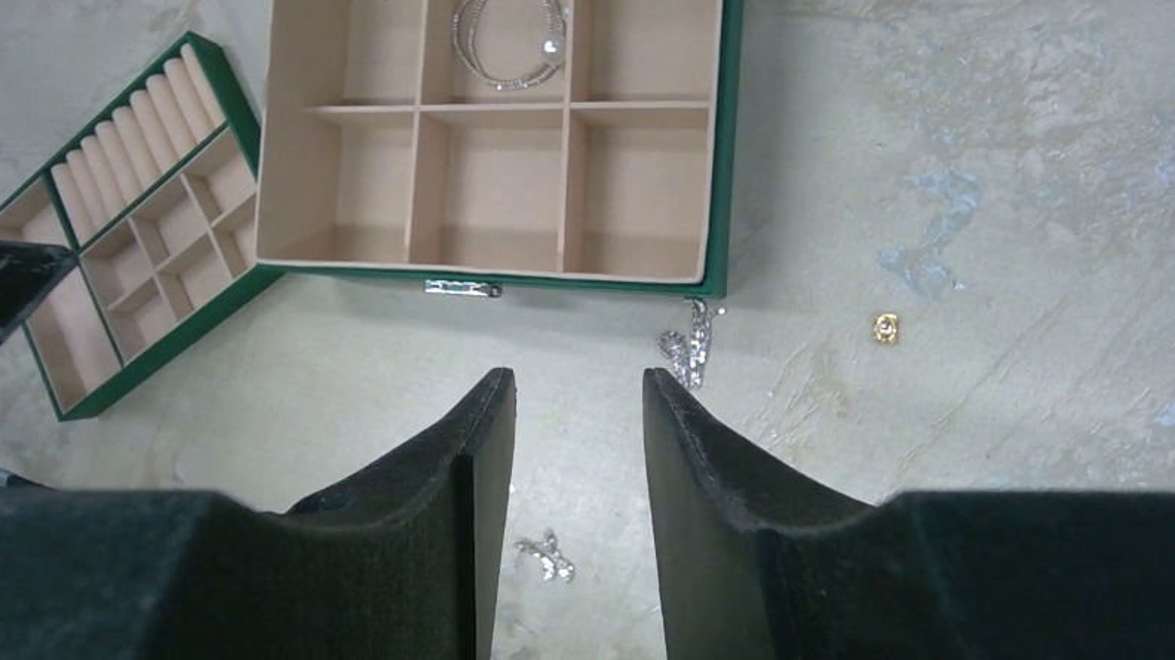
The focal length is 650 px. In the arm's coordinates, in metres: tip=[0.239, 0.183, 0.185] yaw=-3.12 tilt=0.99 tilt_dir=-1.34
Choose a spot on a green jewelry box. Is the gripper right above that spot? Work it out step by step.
Green jewelry box: pixel (141, 196)
Going straight down, the gripper lands at: (692, 367)
Gap right in the image ≈ -0.334 m
Gap up in the image ≈ 0.106 m
Image right, in the arm's axes = (cos(yaw), sin(yaw)) = (cos(-3.12), sin(-3.12)) = (-1.000, -0.022)
Image up, in the arm's axes = (-sin(yaw), cos(yaw)) = (0.022, -1.000)
Move = gap right × image right + gap up × image up = -0.334 × (-1.000, -0.022) + 0.106 × (0.022, -1.000) = (0.336, -0.099) m
Target = tip + move = (0.239, 0.183) + (0.336, -0.099) = (0.575, 0.084) m
Distance to move = √(0.336² + (-0.099)²) = 0.350 m
Lined up (within 0.02 m)? 0.350 ≥ 0.02, so no
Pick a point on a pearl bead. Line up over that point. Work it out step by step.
Pearl bead: pixel (552, 45)
Going straight down, the gripper lands at: (692, 367)
Gap right in the image ≈ -0.062 m
Gap up in the image ≈ 0.159 m
Image right, in the arm's axes = (cos(yaw), sin(yaw)) = (cos(-3.12), sin(-3.12)) = (-1.000, -0.022)
Image up, in the arm's axes = (-sin(yaw), cos(yaw)) = (0.022, -1.000)
Move = gap right × image right + gap up × image up = -0.062 × (-1.000, -0.022) + 0.159 × (0.022, -1.000) = (0.065, -0.158) m
Target = tip + move = (0.239, 0.183) + (0.065, -0.158) = (0.304, 0.025) m
Distance to move = √(0.065² + (-0.158)²) = 0.171 m
Lined up before the move (within 0.02 m)? 0.171 ≥ 0.02, so no
